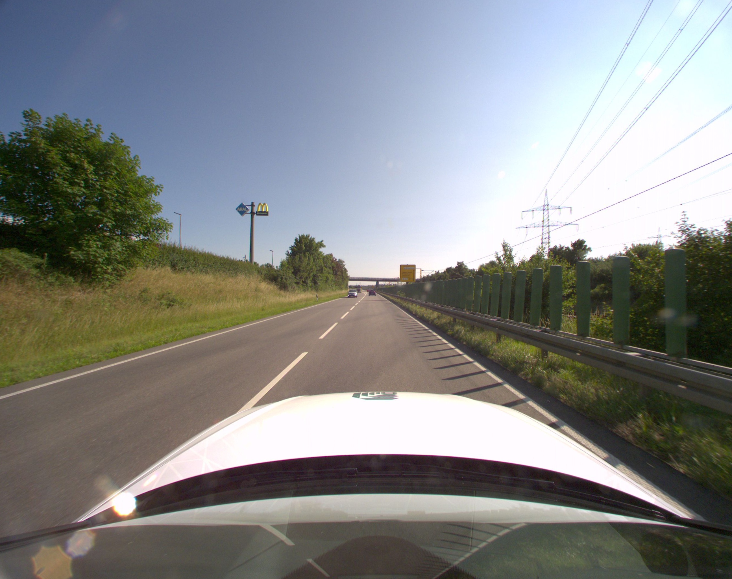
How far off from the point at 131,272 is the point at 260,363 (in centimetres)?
1393

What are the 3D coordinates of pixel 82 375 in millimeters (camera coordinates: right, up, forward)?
(-5221, -1563, 4954)

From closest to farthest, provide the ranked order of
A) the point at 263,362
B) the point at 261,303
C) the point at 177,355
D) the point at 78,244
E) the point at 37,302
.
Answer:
1. the point at 263,362
2. the point at 177,355
3. the point at 37,302
4. the point at 78,244
5. the point at 261,303

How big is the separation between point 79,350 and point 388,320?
10.4 m

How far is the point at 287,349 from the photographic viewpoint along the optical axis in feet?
22.9

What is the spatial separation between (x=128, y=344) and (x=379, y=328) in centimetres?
757

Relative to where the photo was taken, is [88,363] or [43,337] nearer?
[88,363]

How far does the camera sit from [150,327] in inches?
394

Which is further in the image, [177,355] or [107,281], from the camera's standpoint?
[107,281]

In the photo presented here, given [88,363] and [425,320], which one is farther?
[425,320]

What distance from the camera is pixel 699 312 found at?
15.0 feet

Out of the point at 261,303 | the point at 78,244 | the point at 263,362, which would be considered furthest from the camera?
the point at 261,303

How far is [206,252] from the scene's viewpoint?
78.1 ft

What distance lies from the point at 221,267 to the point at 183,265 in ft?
16.4

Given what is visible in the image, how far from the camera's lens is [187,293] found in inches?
625

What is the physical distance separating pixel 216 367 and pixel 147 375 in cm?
111

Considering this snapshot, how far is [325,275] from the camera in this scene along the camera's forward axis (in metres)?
58.0

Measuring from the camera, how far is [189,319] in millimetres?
12163

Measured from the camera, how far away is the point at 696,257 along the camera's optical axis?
15.8 ft

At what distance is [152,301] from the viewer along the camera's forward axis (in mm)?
12734

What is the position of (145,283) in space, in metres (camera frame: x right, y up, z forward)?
(-11.69, 0.25, 14.19)

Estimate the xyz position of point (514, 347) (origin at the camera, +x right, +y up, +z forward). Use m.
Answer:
(3.44, -1.40, 6.54)

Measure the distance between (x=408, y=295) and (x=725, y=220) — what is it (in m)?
21.1
